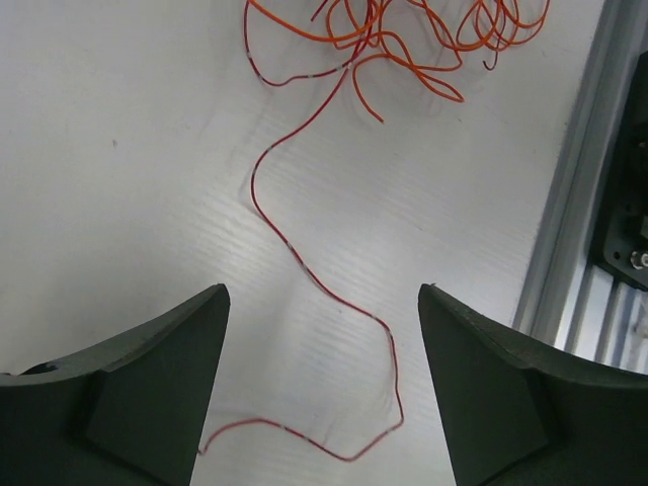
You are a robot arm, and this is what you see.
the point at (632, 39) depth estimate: 0.332 m
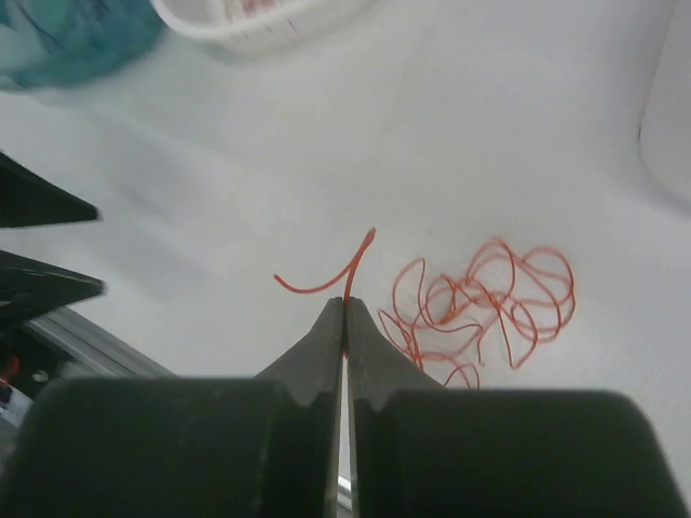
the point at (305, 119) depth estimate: 0.444 m
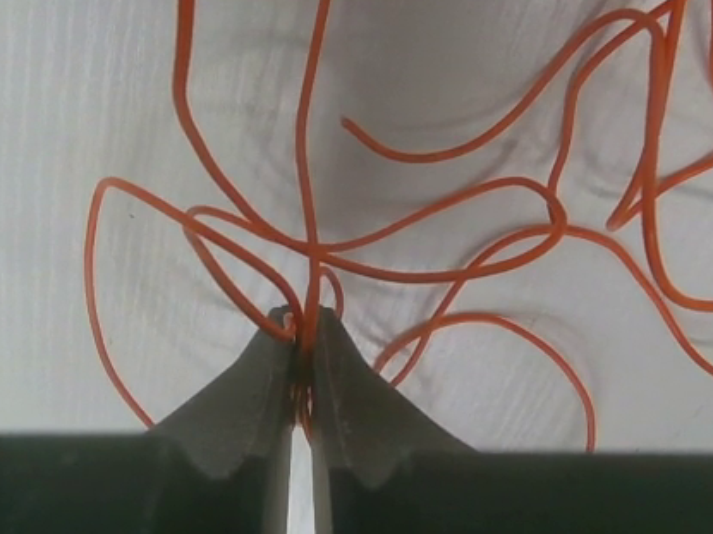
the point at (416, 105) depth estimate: 0.140 m
